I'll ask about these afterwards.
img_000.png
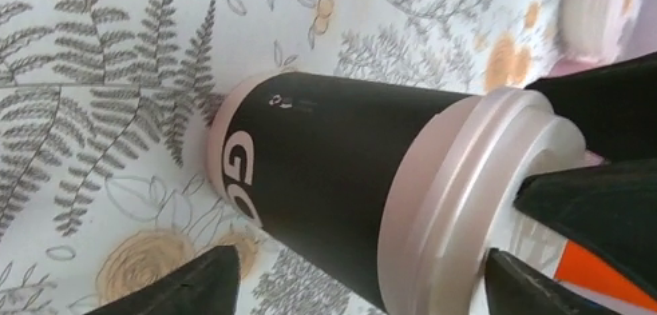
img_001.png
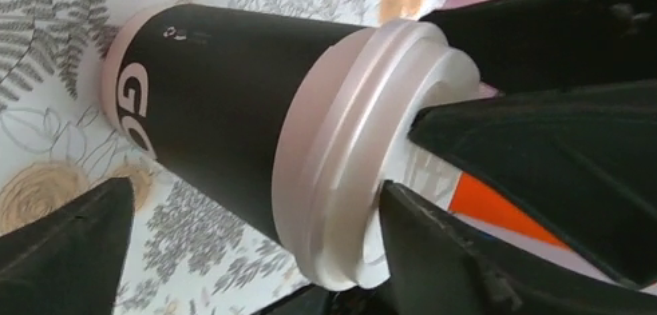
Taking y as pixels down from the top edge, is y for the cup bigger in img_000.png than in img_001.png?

Yes.

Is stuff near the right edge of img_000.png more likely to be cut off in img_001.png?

No.

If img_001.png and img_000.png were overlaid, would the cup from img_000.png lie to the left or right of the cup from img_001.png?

Right.

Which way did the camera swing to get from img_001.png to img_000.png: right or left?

Left.

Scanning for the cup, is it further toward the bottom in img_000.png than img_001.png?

Yes.

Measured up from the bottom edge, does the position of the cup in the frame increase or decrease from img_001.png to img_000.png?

Decrease.

